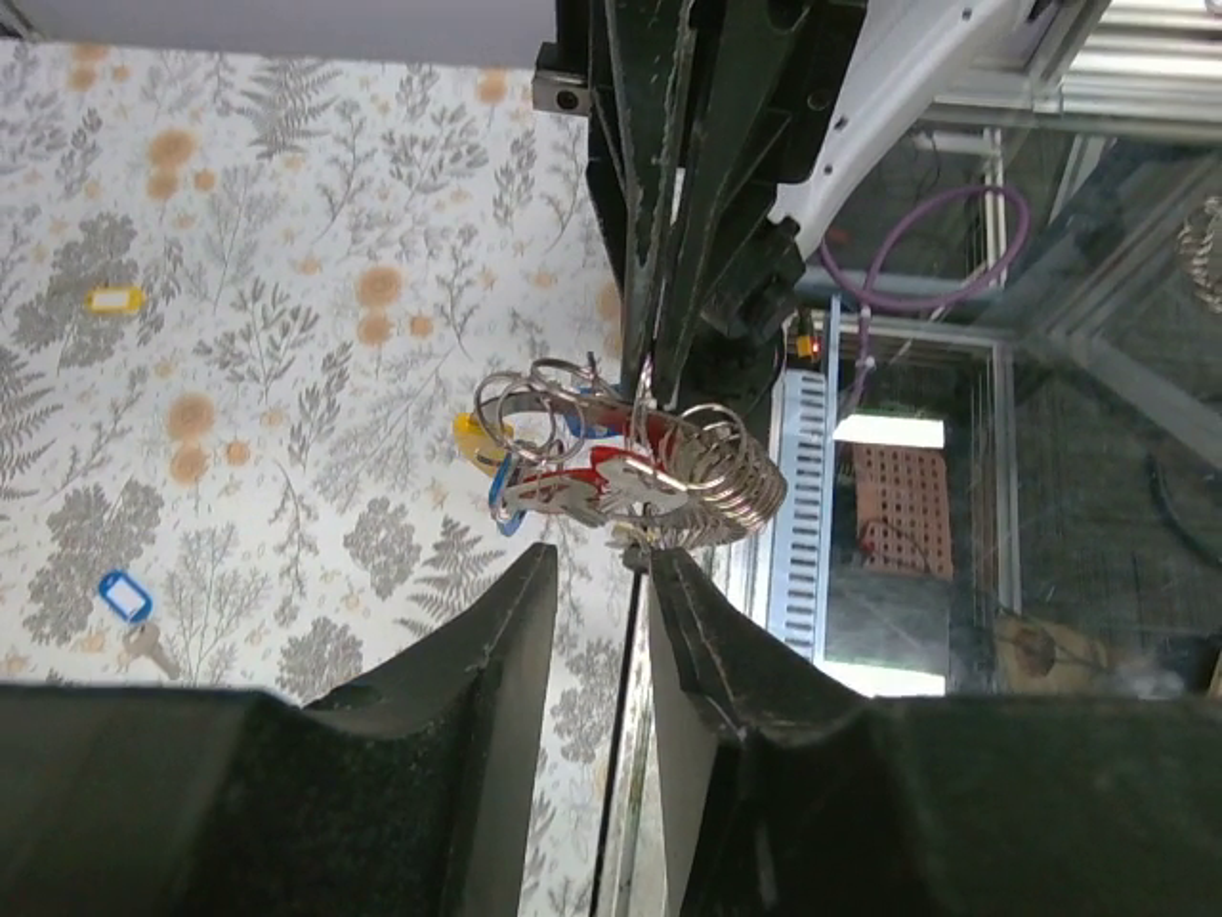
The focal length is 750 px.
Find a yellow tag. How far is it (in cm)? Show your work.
Location: (107, 300)
Opposite edges: (86, 300), (142, 300)
Size in the image = 142 - 86 = 56 px
Real size ≈ 4.9 cm
Depth = focal length × real size / size in the image = 750 × 4.9 / 56 = 65.6 cm
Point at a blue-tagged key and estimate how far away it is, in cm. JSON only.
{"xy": [121, 591], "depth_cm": 53.9}
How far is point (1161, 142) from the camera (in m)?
0.648
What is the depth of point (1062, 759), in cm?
3.2
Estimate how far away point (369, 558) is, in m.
0.540
